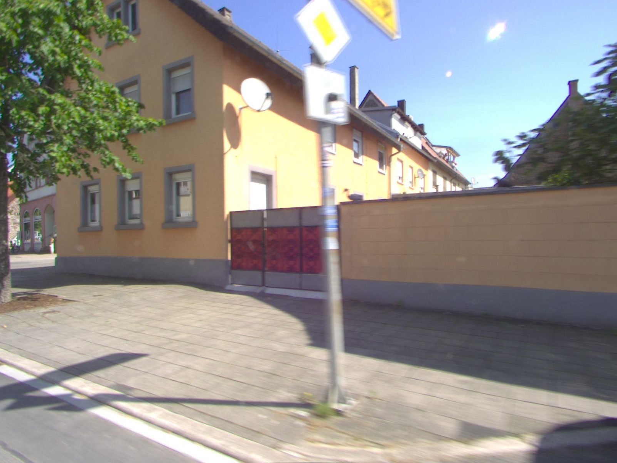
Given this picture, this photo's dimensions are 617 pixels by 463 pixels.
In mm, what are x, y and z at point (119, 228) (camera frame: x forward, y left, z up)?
(11945, 5969, 73)

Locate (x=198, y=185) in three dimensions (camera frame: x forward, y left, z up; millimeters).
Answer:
(10196, 2954, 1199)

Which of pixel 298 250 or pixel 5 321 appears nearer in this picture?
pixel 5 321

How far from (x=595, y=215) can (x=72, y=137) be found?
8867 millimetres

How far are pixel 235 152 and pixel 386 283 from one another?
526 cm

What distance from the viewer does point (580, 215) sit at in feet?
18.6

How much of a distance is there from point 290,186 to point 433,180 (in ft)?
67.3

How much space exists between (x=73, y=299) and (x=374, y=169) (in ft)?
45.9

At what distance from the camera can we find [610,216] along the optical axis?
546 centimetres

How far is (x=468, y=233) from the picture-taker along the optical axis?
6534mm

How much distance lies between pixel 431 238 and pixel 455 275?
2.44 ft

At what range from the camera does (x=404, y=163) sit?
22791 mm

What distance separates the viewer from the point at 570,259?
18.8ft

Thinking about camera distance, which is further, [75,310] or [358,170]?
[358,170]

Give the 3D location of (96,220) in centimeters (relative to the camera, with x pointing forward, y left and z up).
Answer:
(1331, 746, 38)

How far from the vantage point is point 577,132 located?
6.13 m

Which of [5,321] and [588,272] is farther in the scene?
[5,321]

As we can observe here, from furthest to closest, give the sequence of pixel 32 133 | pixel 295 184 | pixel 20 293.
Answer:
pixel 295 184 → pixel 20 293 → pixel 32 133

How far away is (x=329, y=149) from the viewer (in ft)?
10.2

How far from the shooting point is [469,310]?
6.48 m

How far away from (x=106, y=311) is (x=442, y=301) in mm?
6194

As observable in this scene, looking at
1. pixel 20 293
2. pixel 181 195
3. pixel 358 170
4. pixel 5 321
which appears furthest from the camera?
pixel 358 170

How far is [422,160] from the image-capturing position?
26872 millimetres
